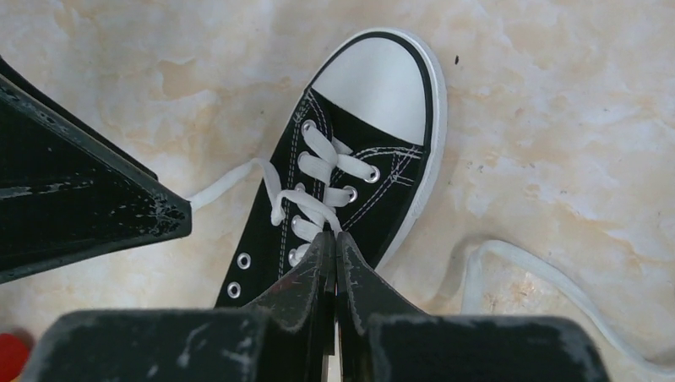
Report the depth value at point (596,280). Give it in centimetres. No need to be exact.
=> 20 centimetres
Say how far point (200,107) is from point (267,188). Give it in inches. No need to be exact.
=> 4 inches
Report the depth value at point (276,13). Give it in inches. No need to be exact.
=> 10 inches
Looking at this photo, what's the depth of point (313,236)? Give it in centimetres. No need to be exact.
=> 18 centimetres
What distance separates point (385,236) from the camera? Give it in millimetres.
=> 197 millimetres
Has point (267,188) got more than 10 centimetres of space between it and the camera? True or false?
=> True
